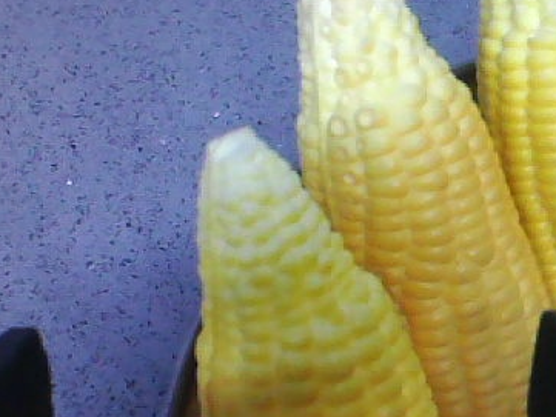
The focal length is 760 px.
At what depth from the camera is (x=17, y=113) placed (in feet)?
1.161

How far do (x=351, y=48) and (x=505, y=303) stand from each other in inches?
2.50

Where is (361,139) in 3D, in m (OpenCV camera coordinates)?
(0.017, -0.014, 0.153)

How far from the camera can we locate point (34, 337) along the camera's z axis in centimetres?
11.5

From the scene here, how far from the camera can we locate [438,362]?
6.52 inches

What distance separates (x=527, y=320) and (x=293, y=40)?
23.6 centimetres

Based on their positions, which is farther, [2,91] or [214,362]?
[2,91]

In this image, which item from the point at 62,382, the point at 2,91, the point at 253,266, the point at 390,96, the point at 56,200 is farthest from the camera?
the point at 2,91

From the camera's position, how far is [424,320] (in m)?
0.163

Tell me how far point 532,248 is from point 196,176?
189 millimetres

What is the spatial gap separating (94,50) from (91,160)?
0.061 metres

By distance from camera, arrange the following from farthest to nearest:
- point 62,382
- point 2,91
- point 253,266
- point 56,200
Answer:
1. point 2,91
2. point 56,200
3. point 62,382
4. point 253,266

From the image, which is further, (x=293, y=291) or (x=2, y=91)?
(x=2, y=91)

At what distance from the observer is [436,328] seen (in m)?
0.163

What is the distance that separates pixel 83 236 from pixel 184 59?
9.9 centimetres

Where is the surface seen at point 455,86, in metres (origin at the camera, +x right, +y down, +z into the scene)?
(0.036, -0.025, 0.157)

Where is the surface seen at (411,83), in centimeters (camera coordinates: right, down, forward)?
(2.7, -2.5, 15.2)

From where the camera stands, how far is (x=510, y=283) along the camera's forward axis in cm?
16.5

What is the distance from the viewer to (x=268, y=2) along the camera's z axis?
38.2 centimetres

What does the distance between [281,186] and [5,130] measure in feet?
0.837

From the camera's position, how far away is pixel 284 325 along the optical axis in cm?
13.1

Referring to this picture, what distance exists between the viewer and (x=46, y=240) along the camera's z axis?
327 mm

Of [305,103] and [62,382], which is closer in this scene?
[305,103]
